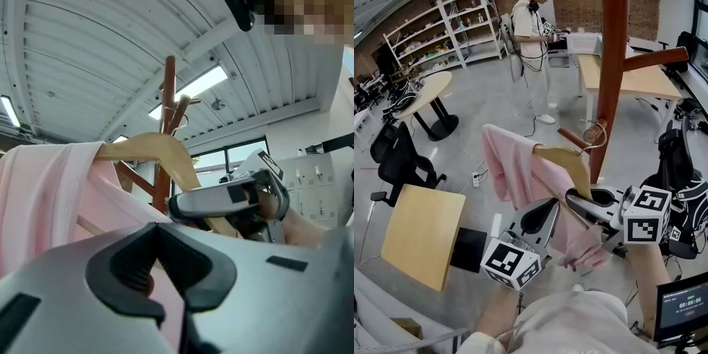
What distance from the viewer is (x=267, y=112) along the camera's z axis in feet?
7.044

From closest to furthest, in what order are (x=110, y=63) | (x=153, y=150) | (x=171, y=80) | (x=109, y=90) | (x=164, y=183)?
(x=153, y=150) < (x=164, y=183) < (x=171, y=80) < (x=110, y=63) < (x=109, y=90)

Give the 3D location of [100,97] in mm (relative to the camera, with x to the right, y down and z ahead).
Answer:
(-1341, -1435, 1706)

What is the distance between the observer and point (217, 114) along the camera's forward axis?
2387mm

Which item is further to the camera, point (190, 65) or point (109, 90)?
point (109, 90)

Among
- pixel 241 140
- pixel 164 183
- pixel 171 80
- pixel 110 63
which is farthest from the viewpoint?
pixel 241 140

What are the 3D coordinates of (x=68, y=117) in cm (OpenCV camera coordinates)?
(-257.4, -140.4, 210.6)

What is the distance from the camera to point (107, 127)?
260.7 cm

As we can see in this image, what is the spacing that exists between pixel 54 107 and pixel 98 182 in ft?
10.756

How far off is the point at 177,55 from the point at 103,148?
161.5 centimetres

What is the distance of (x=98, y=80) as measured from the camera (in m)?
1.339

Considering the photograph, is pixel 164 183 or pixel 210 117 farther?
pixel 210 117

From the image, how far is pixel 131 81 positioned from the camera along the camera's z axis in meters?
1.477

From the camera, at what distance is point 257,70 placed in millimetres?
1275

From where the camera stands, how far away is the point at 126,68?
1.250 meters

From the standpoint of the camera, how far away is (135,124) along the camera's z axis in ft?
8.752

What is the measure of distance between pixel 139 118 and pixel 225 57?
200.0 centimetres

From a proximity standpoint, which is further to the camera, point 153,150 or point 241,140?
point 241,140

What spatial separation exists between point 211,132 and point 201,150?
575 mm

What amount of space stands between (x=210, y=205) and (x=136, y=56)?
74.14 inches

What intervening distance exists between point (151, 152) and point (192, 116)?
8.858ft

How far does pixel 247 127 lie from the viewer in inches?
97.25

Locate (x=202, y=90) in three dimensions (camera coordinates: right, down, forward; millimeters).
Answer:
(345, -1052, 1336)
